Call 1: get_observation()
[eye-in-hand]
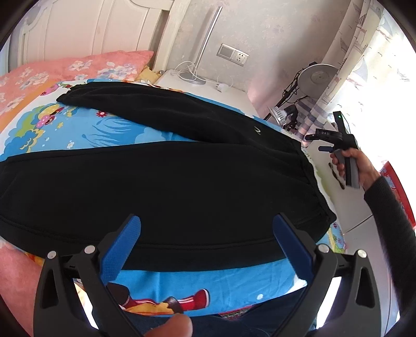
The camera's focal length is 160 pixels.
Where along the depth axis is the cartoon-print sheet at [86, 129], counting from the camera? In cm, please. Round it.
27 cm
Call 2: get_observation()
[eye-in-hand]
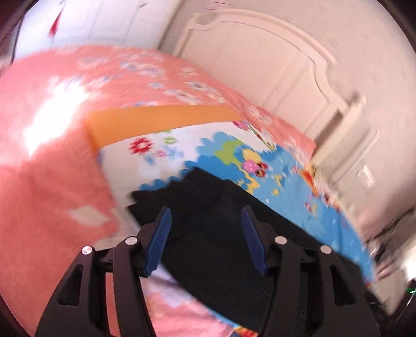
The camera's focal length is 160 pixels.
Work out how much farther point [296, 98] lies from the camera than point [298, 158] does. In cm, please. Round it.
19 cm
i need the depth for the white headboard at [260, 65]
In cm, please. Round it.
86 cm
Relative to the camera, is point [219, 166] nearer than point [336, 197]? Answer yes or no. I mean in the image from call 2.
yes
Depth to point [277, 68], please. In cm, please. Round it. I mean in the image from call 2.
80 cm
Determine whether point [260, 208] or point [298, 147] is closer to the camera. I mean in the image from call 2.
point [260, 208]
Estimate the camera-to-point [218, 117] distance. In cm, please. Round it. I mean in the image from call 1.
44 cm
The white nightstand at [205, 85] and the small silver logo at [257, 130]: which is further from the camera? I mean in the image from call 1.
the white nightstand
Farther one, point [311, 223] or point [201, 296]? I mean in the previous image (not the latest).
point [311, 223]
